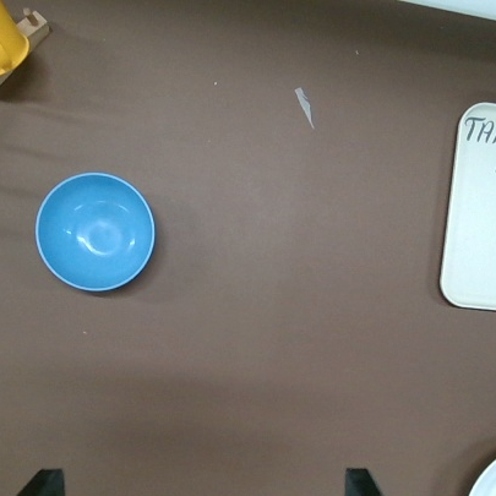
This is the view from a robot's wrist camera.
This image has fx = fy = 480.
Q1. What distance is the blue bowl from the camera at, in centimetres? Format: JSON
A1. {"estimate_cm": 57.3}

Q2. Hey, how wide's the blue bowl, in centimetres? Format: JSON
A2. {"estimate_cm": 13.4}

